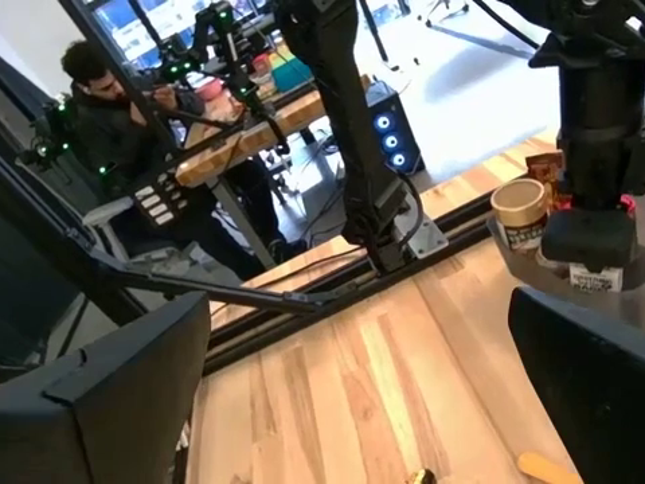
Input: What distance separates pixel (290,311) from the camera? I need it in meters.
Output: I'd say 0.648 meters.
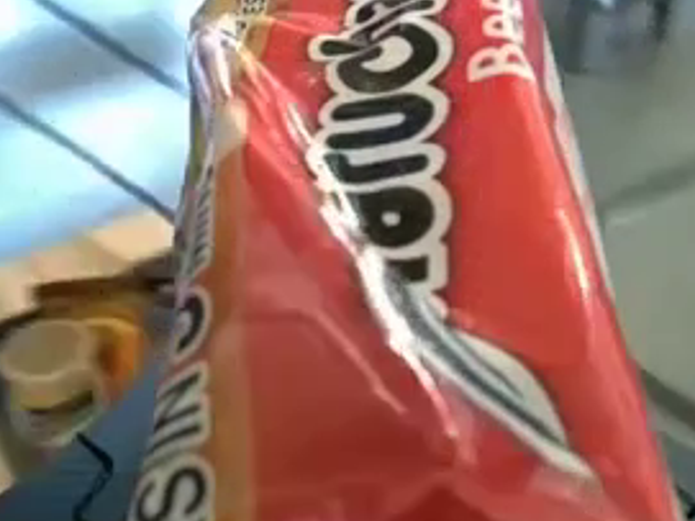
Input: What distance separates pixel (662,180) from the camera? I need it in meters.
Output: I'd say 2.658 meters.
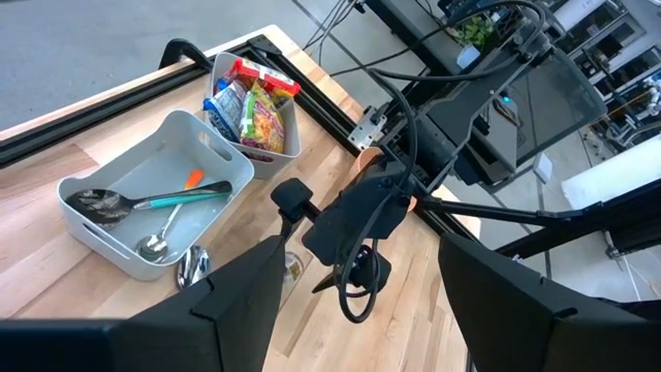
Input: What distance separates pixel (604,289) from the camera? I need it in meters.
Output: I'd say 3.319 meters.
